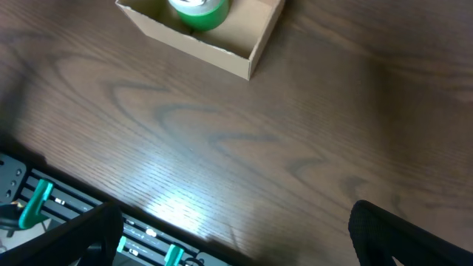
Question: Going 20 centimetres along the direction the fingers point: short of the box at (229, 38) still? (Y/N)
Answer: Y

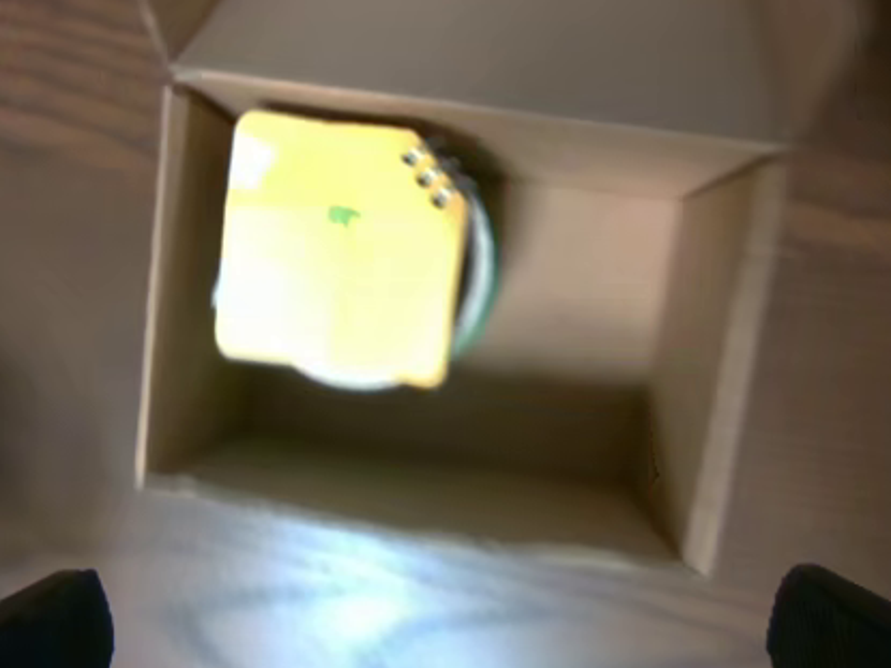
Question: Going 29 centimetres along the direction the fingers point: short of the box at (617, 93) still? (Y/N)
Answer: N

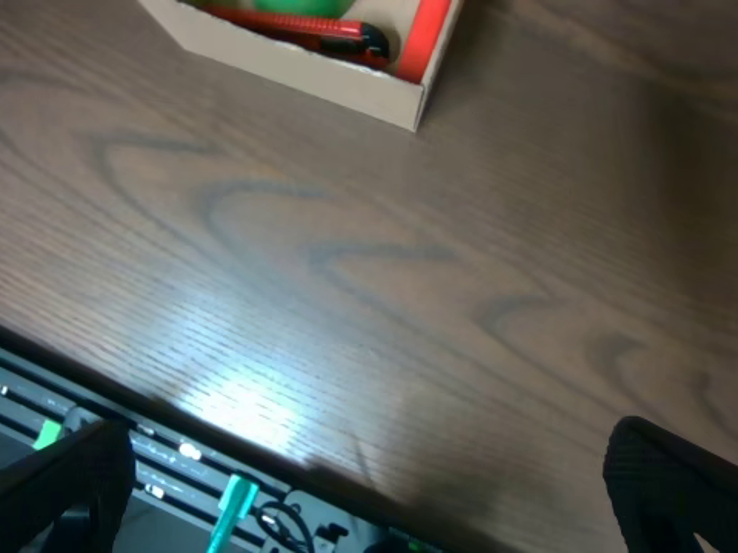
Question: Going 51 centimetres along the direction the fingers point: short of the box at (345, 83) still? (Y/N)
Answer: N

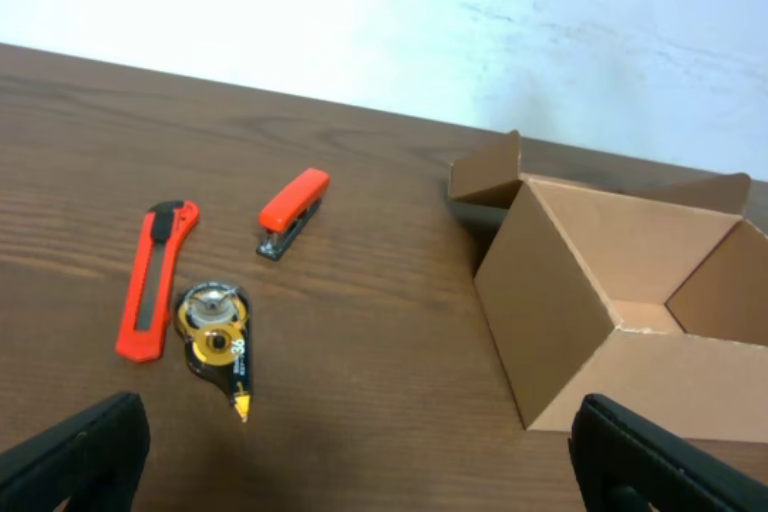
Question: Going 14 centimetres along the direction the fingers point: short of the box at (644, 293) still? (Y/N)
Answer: Y

